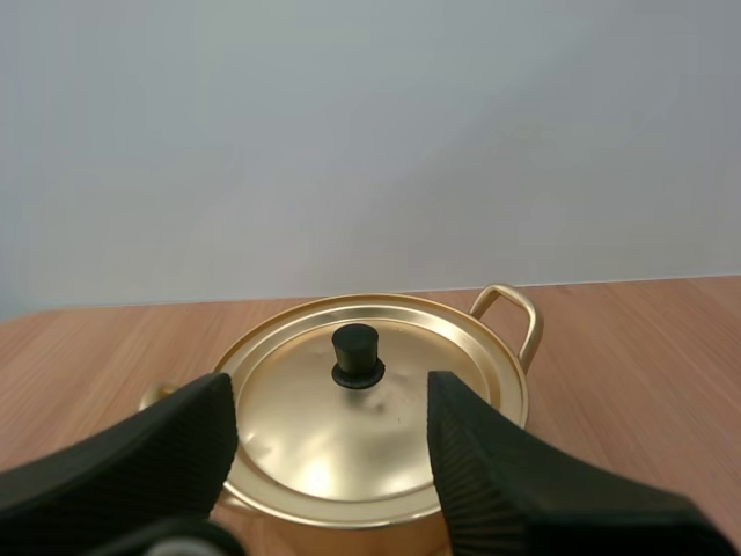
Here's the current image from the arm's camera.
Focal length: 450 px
What does the black knob measure across? I need it in centimeters. Round it. Tell me briefly.
Answer: About 2 cm, judging by the image.
Checking: how far is the black knob from my camera right now? I need it in centimeters. Round it. Answer in a sentence.
Answer: I'd estimate 22 cm.
